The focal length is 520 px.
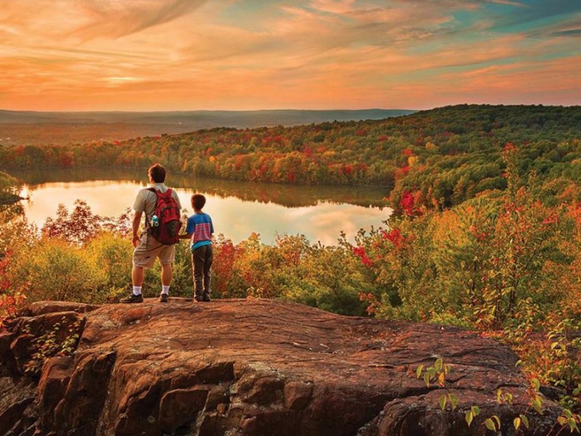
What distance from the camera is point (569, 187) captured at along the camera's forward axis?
5800 centimetres

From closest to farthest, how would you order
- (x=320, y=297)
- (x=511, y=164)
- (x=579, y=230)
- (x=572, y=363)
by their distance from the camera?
1. (x=572, y=363)
2. (x=511, y=164)
3. (x=320, y=297)
4. (x=579, y=230)

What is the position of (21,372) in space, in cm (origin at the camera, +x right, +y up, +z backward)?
(-459, -265, -878)

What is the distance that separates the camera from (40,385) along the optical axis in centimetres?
791

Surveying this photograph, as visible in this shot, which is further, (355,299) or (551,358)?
(355,299)

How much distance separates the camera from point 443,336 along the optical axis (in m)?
7.91

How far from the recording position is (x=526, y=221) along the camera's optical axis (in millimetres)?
13038

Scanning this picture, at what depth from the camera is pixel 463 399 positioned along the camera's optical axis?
560 centimetres

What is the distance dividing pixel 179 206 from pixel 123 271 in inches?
631

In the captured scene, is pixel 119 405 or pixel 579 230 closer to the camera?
pixel 119 405

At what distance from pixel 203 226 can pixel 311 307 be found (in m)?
2.56

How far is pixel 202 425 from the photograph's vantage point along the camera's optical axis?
6.15 metres

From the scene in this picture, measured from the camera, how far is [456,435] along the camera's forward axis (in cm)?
534

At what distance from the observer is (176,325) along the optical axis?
8.02 meters

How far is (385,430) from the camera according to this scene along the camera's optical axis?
555 centimetres

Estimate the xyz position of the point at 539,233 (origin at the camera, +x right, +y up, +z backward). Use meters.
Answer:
(6.48, -0.42, -13.64)

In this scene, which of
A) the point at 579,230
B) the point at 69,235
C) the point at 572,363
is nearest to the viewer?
the point at 572,363

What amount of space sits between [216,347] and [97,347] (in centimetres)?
205

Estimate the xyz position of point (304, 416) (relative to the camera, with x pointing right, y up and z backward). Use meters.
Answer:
(0.15, -2.23, -5.83)

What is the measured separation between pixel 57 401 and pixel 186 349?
2.26m

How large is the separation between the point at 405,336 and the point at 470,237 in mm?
8190

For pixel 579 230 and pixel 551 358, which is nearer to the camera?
pixel 551 358

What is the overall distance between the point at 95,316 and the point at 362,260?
15664 mm
